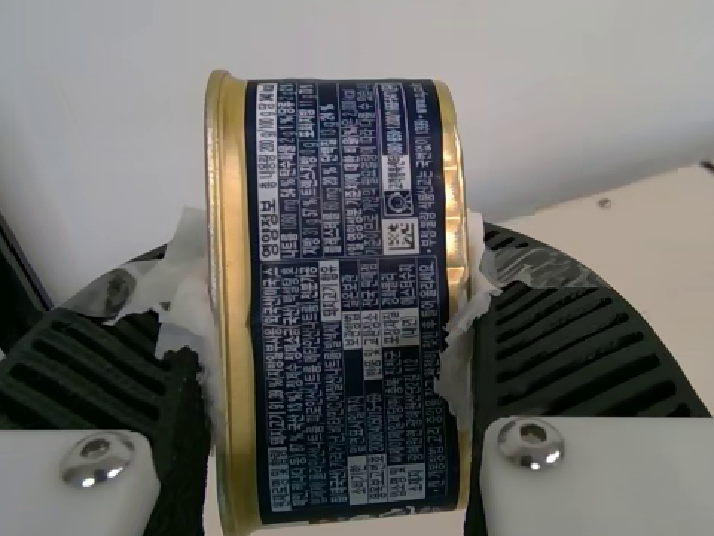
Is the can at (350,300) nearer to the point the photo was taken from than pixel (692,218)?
Yes.
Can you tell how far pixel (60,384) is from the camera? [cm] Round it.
The depth is 9 cm.
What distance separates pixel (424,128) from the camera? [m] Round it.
Maybe 0.10 m.
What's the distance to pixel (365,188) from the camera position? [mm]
Estimated at 102 mm.
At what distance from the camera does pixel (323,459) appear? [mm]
Looks like 105 mm.
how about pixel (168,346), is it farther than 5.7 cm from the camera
Yes.
